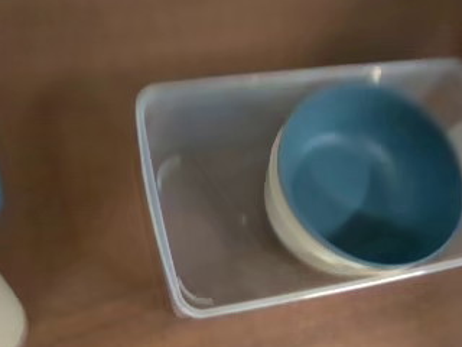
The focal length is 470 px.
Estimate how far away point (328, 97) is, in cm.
41.4
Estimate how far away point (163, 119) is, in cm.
39.9
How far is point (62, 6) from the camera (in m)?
0.506
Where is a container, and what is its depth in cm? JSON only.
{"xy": [211, 119], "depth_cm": 42.1}
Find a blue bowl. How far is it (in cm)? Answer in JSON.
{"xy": [367, 166], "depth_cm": 46.4}
